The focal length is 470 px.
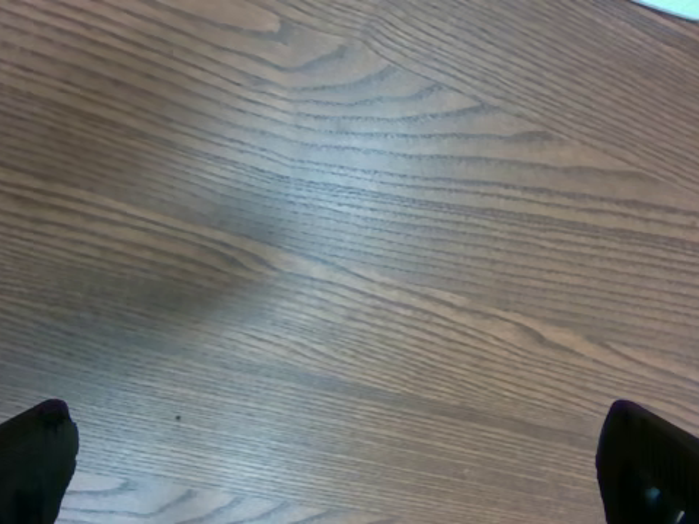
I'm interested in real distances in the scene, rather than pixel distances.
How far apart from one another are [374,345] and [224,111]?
169 millimetres

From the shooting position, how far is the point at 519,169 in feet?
1.028

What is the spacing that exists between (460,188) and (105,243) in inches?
8.42

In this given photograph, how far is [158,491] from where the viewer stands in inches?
11.17

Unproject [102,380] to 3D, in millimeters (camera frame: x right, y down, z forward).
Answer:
(-143, 69, 263)

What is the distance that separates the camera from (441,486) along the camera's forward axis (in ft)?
1.120

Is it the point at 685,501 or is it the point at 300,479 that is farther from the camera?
the point at 300,479

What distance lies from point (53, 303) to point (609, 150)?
361 millimetres

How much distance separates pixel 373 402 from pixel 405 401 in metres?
0.023

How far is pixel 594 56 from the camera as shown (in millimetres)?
315

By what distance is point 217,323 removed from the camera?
27.6 centimetres

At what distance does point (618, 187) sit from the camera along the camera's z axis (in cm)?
33.7

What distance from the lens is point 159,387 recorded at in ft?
0.895

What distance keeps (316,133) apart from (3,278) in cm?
18.9

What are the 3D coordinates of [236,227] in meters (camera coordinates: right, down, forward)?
(-0.065, -0.020, 0.269)

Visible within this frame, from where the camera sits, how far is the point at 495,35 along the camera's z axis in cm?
29.3

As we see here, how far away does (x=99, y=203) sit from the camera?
24.6 cm

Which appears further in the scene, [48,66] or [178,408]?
[178,408]

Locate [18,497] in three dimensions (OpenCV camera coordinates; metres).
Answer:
(-0.055, 0.039, 0.073)

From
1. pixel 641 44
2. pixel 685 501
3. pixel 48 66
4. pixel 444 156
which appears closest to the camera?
pixel 685 501

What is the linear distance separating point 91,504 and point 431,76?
0.330 m

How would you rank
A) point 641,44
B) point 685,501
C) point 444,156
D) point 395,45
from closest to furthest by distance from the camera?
point 685,501 < point 395,45 < point 444,156 < point 641,44
